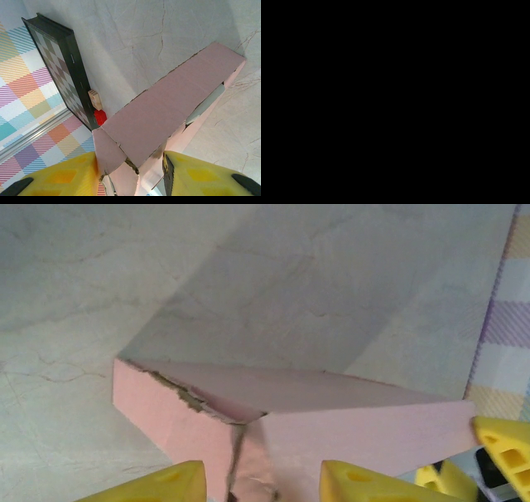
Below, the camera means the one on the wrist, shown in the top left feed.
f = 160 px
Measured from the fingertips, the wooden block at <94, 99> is 0.36 meters away.
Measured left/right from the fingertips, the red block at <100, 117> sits 0.09 meters left.
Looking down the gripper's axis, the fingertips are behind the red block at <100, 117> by 0.33 meters.
